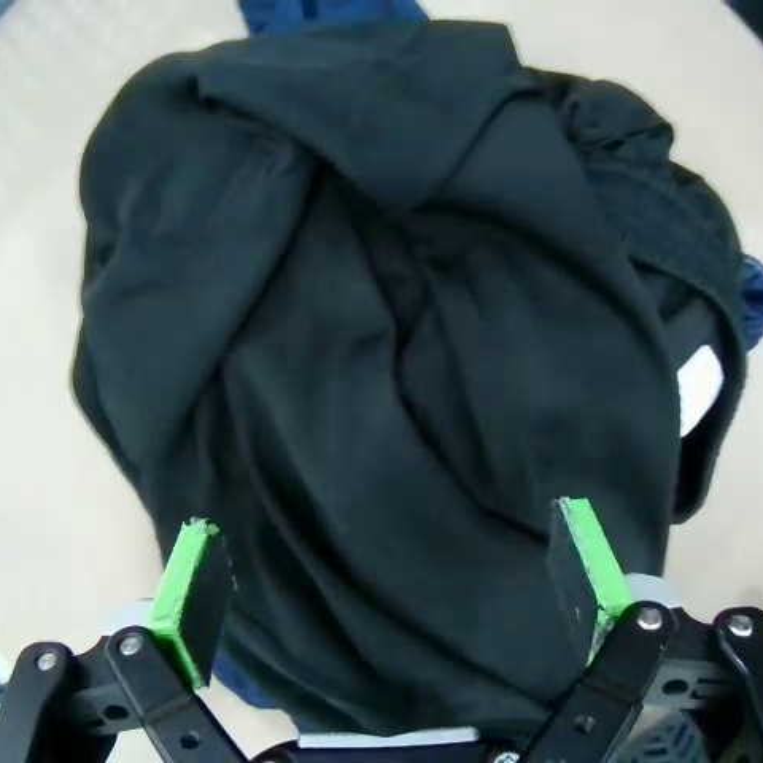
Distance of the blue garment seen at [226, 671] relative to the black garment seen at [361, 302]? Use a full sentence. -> Going straight from the black garment seen at [361, 302] to the blue garment seen at [226, 671] covers 185 millimetres.
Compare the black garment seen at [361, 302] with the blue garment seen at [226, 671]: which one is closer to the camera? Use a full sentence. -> Between the black garment seen at [361, 302] and the blue garment seen at [226, 671], the one more in the foreground is the black garment.
